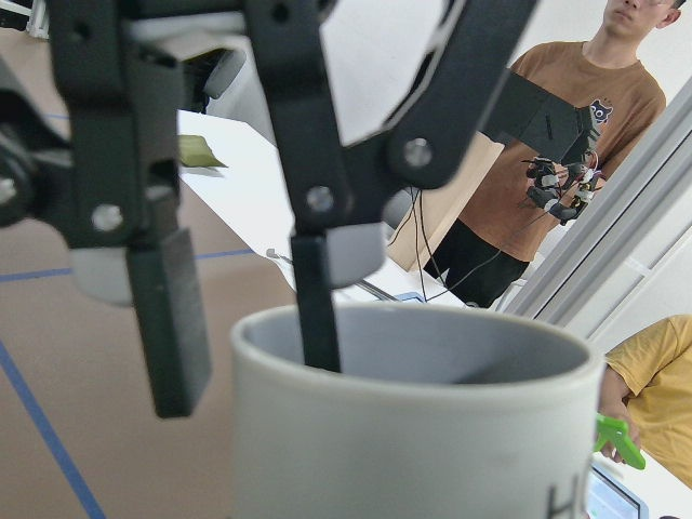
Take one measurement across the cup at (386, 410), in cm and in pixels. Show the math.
Actual span ≈ 8.1 cm
Edges: (233, 410), (595, 410)
Apparent span = 595 − 233 = 362 px
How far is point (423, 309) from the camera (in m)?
0.168
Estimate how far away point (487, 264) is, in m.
1.620
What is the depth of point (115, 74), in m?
0.092
